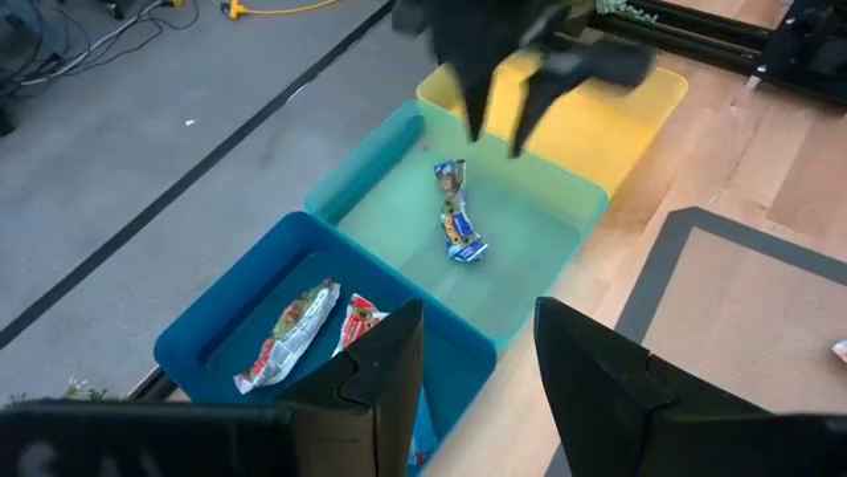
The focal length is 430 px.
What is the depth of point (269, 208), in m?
1.634
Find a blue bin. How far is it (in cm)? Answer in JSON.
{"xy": [209, 343], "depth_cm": 42.5}
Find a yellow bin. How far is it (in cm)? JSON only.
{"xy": [598, 127], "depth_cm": 52.9}
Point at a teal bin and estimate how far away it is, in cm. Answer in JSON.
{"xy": [536, 207], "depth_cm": 48.1}
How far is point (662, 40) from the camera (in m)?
0.584
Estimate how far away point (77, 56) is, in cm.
230.1
